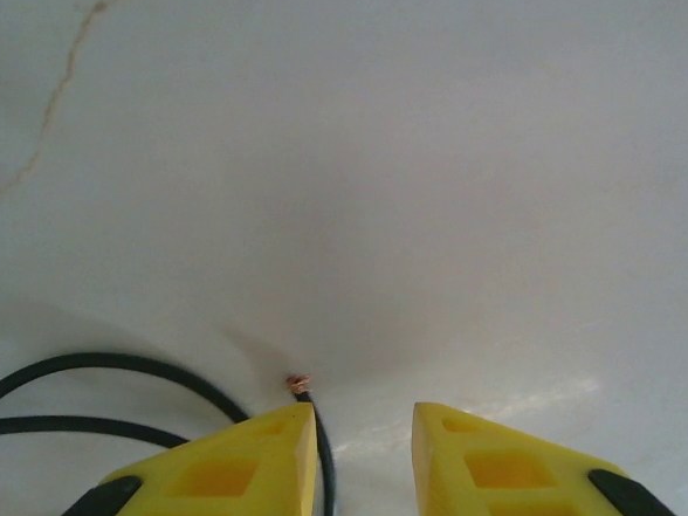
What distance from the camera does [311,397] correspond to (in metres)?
0.110

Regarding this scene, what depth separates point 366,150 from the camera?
10.2cm

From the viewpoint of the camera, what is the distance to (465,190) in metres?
0.106

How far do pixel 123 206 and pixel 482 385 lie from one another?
94mm

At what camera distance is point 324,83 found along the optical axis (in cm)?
9.8

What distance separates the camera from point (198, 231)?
0.101 metres

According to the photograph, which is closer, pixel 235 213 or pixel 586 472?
pixel 586 472

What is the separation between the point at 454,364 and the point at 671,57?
8.9cm

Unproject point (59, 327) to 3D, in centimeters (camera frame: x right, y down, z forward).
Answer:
(-6.2, 1.5, 10.1)

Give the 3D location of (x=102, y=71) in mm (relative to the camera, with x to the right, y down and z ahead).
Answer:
(-49, -38, 93)

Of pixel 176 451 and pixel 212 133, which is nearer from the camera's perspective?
pixel 176 451

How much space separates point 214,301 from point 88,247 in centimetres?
2.9

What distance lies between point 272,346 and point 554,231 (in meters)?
0.073

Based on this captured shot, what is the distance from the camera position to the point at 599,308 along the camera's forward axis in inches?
4.52

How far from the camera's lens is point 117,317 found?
0.336ft

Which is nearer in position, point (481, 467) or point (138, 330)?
point (481, 467)

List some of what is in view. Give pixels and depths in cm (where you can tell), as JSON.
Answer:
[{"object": "black cable", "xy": [111, 363]}, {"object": "white table", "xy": [449, 151], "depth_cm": 10.4}]

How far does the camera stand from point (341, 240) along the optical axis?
0.105 meters
